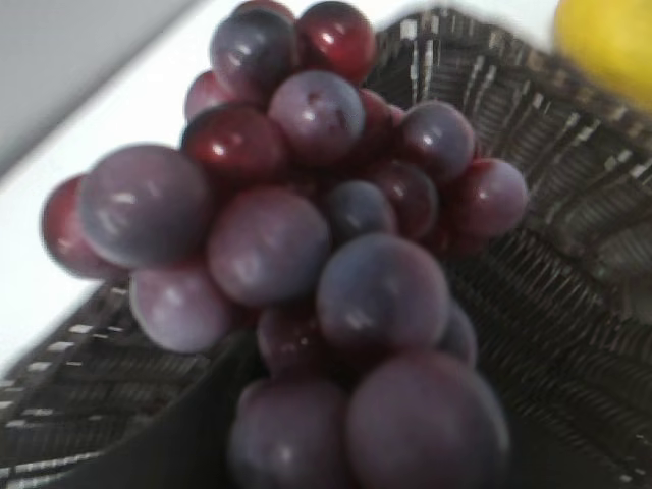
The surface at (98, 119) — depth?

It's 33.6 centimeters away.

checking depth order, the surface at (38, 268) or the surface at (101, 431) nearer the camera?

The surface at (101, 431) is the nearer one.

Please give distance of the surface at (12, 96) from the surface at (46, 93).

Best guess: 2.3 centimeters.

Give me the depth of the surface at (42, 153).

Around 33.2 centimeters.

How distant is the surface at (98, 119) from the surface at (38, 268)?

Approximately 10.4 centimeters.

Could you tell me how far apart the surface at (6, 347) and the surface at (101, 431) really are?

25.5 centimeters

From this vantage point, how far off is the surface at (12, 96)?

Depth: 34.0 centimeters.

